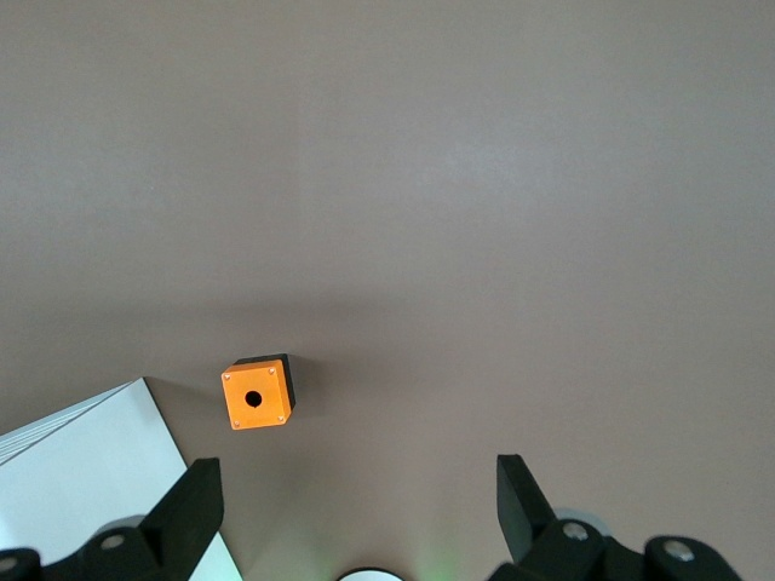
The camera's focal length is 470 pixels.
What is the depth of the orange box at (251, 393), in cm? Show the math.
Real span ≈ 8.4 cm
Edges: (226, 398), (291, 386)
Span in the image = sqrt((291 - 226)^2 + (398 - 386)^2) = 66 px
Depth = focal length * real span / span in the image = 470 * 8.4 / 66 = 59.8 cm
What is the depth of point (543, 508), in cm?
11.4
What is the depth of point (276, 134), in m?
0.606
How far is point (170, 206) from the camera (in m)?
0.623
